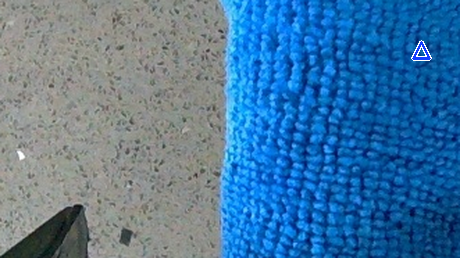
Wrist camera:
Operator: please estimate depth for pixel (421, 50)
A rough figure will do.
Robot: 3 in.
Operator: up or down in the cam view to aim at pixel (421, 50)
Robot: Up.
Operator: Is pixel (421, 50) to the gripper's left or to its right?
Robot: Right.
